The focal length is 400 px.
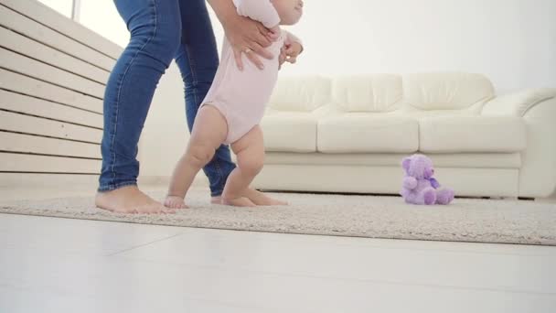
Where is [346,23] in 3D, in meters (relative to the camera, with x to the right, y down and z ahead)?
(0.57, -1.11, 3.35)

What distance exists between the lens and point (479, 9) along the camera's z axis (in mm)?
3094

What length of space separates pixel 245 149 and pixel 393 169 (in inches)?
51.4

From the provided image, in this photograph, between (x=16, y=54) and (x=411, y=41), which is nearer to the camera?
(x=16, y=54)

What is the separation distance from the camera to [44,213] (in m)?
0.92

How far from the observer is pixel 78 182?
2688 mm

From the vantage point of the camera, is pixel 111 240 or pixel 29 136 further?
pixel 29 136

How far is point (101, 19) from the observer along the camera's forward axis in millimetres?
3270

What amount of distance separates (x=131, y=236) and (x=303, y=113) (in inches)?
99.6

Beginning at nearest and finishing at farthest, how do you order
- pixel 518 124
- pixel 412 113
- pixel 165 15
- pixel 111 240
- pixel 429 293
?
pixel 429 293 < pixel 111 240 < pixel 165 15 < pixel 518 124 < pixel 412 113

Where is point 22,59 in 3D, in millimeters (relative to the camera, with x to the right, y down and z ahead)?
(-1388, -529, 2168)

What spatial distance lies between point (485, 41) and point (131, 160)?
301 centimetres

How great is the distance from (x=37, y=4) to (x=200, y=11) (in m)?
1.60

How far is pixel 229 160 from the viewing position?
136 centimetres

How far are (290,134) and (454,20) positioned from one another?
181 cm

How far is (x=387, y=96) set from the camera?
3.02m

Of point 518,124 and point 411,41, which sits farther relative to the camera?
point 411,41

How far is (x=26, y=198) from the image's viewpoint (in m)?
1.45

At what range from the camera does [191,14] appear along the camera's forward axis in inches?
48.3

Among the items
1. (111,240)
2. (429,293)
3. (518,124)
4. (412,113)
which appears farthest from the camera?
(412,113)

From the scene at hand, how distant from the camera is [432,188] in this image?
1547 mm

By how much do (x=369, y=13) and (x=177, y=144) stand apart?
1943 millimetres

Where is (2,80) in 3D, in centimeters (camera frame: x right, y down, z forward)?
(-142, -39, 206)
